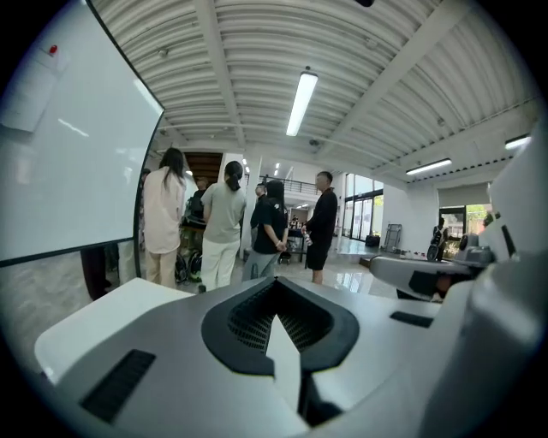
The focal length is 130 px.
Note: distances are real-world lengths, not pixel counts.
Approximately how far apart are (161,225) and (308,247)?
59.90 inches

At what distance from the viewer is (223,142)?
9.535 feet

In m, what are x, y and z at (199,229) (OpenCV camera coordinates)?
(-1.142, 0.202, 1.836)

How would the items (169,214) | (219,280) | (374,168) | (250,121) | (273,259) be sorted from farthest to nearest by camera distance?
(374,168) > (250,121) > (273,259) > (219,280) > (169,214)

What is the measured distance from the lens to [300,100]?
1.286 metres

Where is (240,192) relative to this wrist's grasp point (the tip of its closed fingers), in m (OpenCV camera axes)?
(-0.314, -0.278, 1.032)

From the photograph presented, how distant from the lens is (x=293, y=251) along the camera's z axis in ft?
9.528

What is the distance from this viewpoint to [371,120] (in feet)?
5.044

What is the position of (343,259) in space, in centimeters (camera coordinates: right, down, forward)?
(194.4, 120.1, 325.7)

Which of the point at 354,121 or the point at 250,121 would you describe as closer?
the point at 354,121

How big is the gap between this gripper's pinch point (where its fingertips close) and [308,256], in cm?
153.1

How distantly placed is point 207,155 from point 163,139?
4.441ft

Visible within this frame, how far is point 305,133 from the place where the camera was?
7.682 feet

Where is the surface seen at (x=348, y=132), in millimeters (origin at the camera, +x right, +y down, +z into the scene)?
(1420, -1607, 1995)

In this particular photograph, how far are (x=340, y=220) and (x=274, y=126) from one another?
4.323 metres

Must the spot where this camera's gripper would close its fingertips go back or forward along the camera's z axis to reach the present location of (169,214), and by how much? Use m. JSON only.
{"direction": "forward", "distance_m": 0.758}

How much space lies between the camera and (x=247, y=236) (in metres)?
3.032

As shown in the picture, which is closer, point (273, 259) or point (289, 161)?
point (273, 259)

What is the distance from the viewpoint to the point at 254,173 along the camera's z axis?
119.62 inches

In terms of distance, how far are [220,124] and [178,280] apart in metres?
2.685

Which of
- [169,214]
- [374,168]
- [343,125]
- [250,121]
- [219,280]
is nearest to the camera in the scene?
[169,214]

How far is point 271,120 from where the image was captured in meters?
2.095

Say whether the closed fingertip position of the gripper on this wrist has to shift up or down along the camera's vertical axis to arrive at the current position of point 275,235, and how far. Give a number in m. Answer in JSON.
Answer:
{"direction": "down", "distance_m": 0.135}

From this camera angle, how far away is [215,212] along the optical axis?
105.0 centimetres

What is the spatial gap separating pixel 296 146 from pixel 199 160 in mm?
2950

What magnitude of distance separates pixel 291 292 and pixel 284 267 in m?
2.805

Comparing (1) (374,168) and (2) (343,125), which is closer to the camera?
(2) (343,125)
